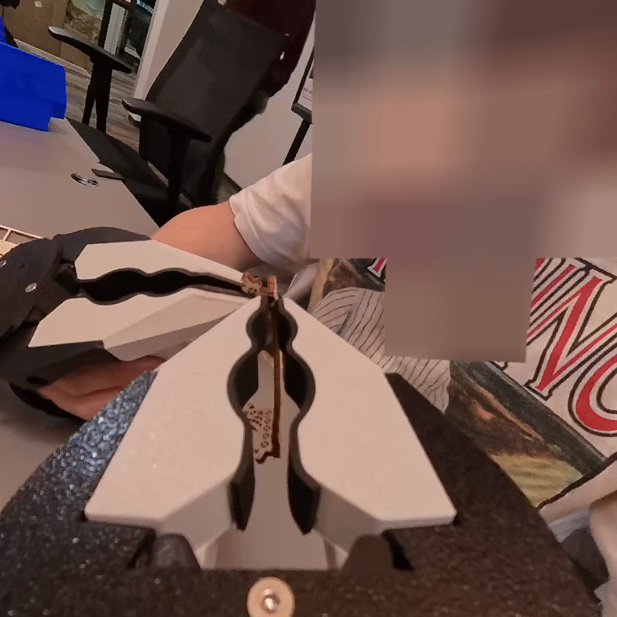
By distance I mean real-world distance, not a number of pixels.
point (151, 252) to point (107, 517) dist: 0.14 metres
point (599, 319) to point (578, 382) dist: 0.05 metres
point (317, 498) to point (190, 47) dist: 1.63 metres
point (599, 319) or point (317, 498) in front: Point (317, 498)
farther from viewpoint point (107, 517) vs point (609, 391): Point (609, 391)
